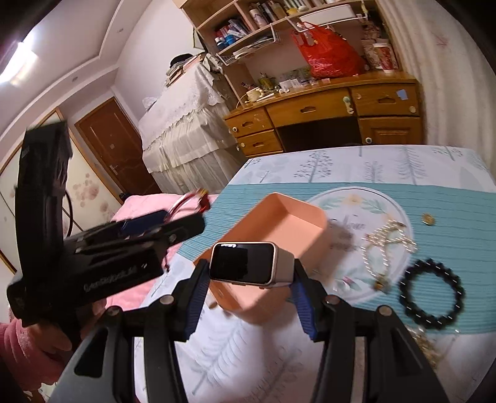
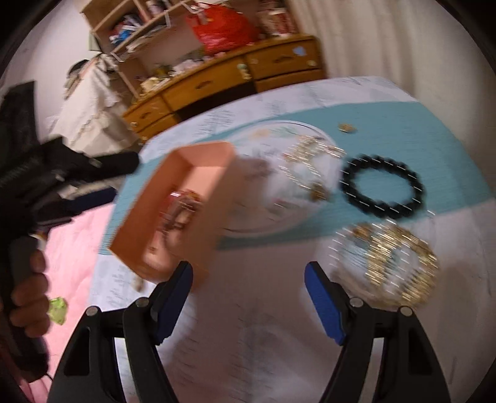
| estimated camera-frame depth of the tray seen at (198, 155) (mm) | 259 |
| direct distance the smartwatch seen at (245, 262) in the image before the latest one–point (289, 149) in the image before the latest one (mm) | 1166 |
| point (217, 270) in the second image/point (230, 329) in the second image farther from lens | point (217, 270) in the second image |
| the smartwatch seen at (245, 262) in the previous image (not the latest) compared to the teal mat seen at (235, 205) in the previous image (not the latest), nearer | smartwatch |
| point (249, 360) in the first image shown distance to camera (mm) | 174 |
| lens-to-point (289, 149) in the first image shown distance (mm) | 1151 |
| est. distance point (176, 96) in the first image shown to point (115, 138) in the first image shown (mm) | 2086 |
